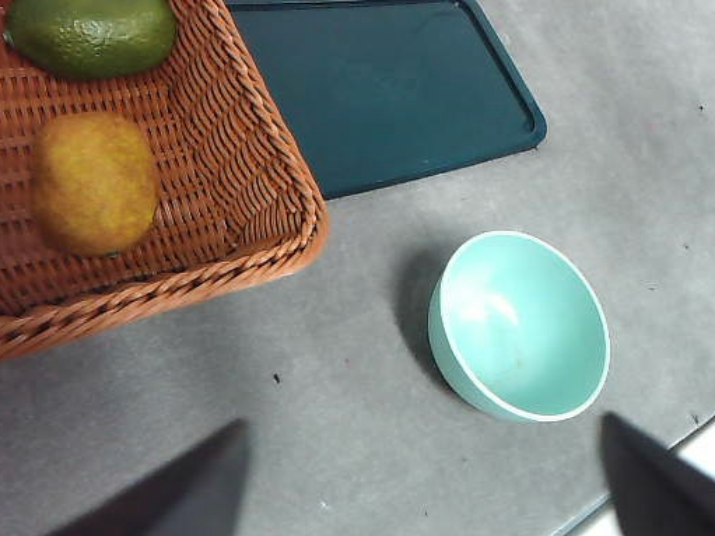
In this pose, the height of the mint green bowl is 0.052 m.
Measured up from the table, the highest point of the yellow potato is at 0.060 m.
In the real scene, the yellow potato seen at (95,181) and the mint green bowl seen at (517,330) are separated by 0.271 m, point to point.
